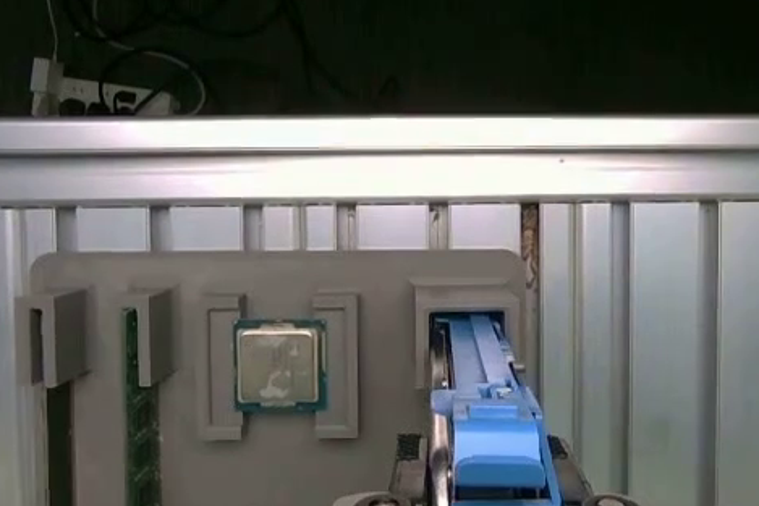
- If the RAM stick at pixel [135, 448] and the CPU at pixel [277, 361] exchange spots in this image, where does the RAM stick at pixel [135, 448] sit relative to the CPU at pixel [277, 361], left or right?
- right
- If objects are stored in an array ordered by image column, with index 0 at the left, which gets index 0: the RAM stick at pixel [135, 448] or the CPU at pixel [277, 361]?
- the RAM stick
